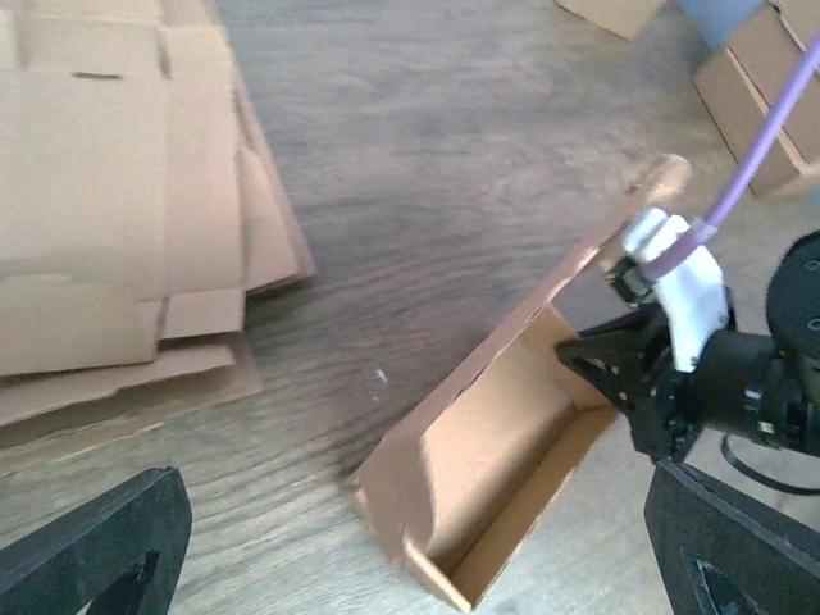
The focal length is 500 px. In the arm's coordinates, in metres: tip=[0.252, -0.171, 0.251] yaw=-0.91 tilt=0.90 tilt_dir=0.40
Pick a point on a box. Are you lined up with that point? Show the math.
Box: at (454, 487)
Spot straight below the gripper: (296, 525)
Offset right in the picture ≈ 0.102 m
Offset up in the picture ≈ 0.025 m
Picture right, in the arm's axes = (cos(yaw), sin(yaw)) = (cos(-0.91), sin(-0.91)) = (0.614, -0.790)
Picture up, in the arm's axes = (-sin(yaw), cos(yaw)) = (0.790, 0.614)
Move = offset right × picture right + offset up × picture up = 0.102 × (0.614, -0.790) + 0.025 × (0.790, 0.614) = (0.082, -0.065) m
Goal = tip + move = (0.252, -0.171) + (0.082, -0.065) = (0.334, -0.236) m
Distance to move = √(0.082² + (-0.065)²) = 0.105 m
Lined up (within 0.02 m)? 0.105 ≥ 0.02, so no
